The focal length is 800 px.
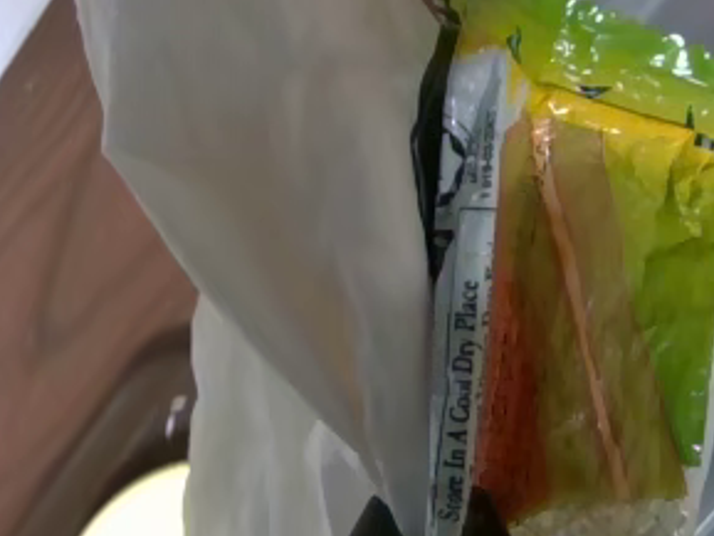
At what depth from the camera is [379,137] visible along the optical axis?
94mm

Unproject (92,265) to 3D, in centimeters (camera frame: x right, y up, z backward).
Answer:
(-12.1, 0.1, -38.1)

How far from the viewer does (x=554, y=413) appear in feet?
0.329

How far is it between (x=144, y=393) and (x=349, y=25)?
0.961ft

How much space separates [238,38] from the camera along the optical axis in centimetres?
10.0

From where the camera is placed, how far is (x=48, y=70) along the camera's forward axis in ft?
1.297

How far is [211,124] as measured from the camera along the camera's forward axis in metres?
0.102

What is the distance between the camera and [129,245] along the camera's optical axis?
14.70 inches

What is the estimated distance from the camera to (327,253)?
0.096m

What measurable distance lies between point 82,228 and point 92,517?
0.432ft

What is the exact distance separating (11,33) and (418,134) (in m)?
0.357

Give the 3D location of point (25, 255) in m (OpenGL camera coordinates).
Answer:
(-0.157, 0.006, -0.396)

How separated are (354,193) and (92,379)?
313 millimetres

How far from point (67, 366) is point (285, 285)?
1.026 ft

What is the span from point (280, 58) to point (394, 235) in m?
0.027

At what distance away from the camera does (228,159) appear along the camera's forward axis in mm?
102

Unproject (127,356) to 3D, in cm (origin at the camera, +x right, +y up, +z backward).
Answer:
(-10.2, -4.0, -37.0)

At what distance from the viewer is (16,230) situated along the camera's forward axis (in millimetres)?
398
